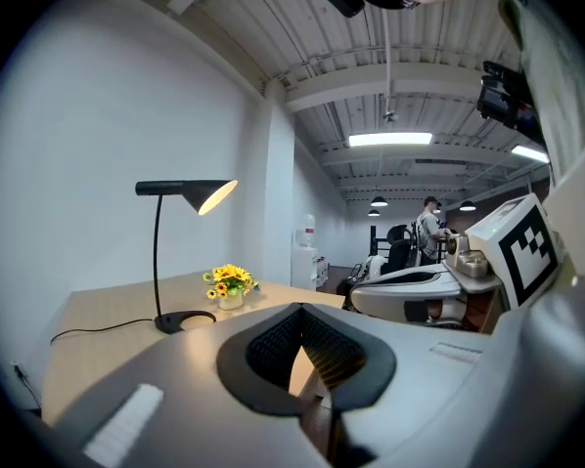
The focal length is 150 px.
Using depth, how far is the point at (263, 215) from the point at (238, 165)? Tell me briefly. Approximately 0.53 m.
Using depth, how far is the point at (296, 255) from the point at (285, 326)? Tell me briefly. Approximately 1.76 m.
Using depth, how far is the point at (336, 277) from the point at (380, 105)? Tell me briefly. Approximately 3.55 m.
